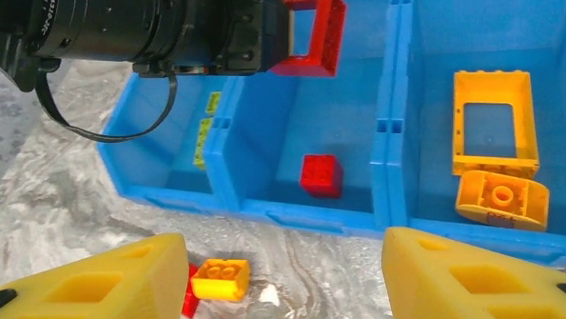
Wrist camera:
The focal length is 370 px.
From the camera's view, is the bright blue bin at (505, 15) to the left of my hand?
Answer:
no
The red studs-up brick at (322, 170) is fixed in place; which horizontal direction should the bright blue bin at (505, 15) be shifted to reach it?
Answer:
left
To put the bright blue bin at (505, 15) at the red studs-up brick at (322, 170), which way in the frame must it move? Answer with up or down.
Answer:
down
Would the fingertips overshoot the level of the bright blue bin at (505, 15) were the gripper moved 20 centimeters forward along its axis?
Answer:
no
